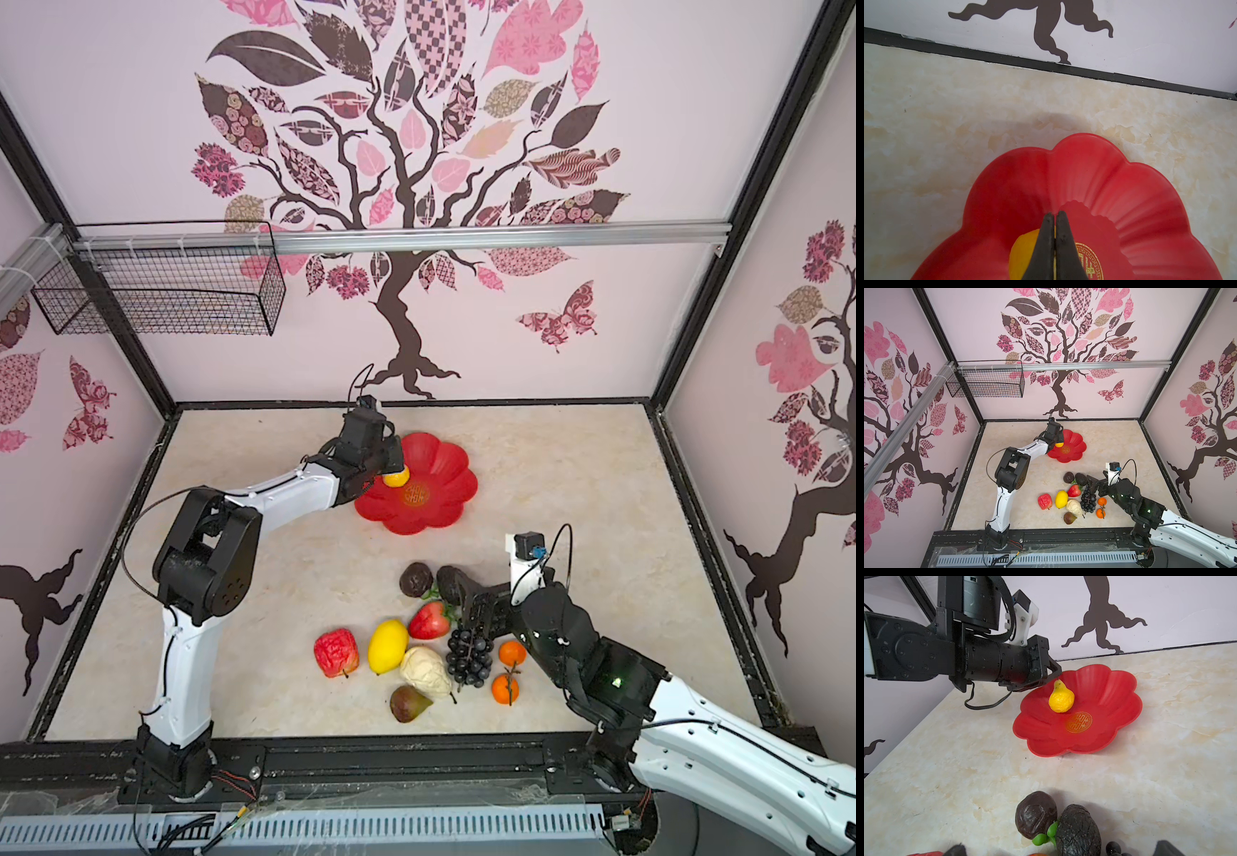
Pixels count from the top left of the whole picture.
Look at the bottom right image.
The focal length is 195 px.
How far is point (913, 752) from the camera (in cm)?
54.4
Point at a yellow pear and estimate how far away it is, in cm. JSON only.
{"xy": [1061, 698], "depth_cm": 41.7}
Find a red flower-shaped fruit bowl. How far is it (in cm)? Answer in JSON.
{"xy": [1108, 702], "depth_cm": 42.1}
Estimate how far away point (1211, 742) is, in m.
0.307
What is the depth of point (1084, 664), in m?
0.577
